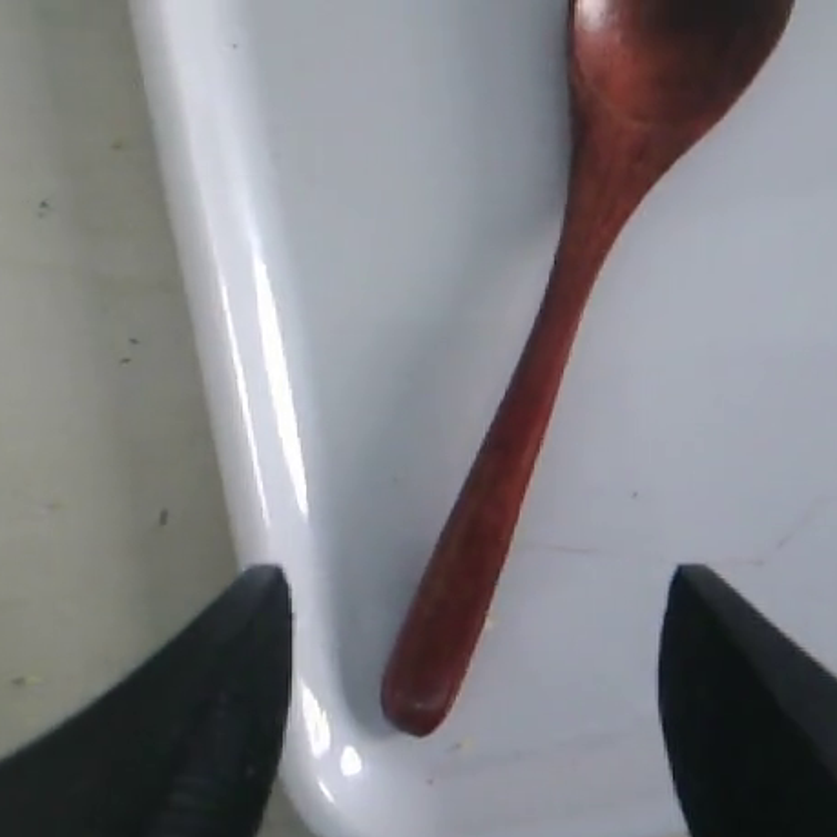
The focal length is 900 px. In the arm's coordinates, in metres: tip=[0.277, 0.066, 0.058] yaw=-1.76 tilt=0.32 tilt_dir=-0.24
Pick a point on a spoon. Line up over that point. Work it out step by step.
Spoon: at (659, 68)
Spot straight below the gripper: (473, 542)
Error right in the image ≈ 0.036 m
Error up in the image ≈ 0.096 m
Image right, in the arm's axes = (cos(yaw), sin(yaw)) = (cos(-1.76), sin(-1.76)) = (-0.188, -0.982)
Image up, in the arm's axes = (-sin(yaw), cos(yaw)) = (0.982, -0.188)
Move = error right · image right + error up · image up = 0.036 · (-0.188, -0.982) + 0.096 · (0.982, -0.188) = (0.088, -0.053) m
New position = tip + move = (0.277, 0.066) + (0.088, -0.053) = (0.365, 0.013) m
Distance to move = √(0.088² + (-0.053)²) = 0.103 m
Lined up to begin with (within 0.02 m)? 0.103 ≥ 0.02, so no
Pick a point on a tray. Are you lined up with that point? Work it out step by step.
Tray: at (816, 400)
Spot straight below the gripper: (473, 542)
Error right in the image ≈ 0.074 m
Error up in the image ≈ 0.030 m
Image right, in the arm's axes = (cos(yaw), sin(yaw)) = (cos(-1.76), sin(-1.76)) = (-0.188, -0.982)
Image up, in the arm's axes = (-sin(yaw), cos(yaw)) = (0.982, -0.188)
Move = error right · image right + error up · image up = 0.074 · (-0.188, -0.982) + 0.030 · (0.982, -0.188) = (0.016, -0.078) m
New position = tip + move = (0.277, 0.066) + (0.016, -0.078) = (0.293, -0.012) m
Distance to move = √(0.016² + (-0.078)²) = 0.080 m
Lined up (within 0.02 m)? 0.080 ≥ 0.02, so no
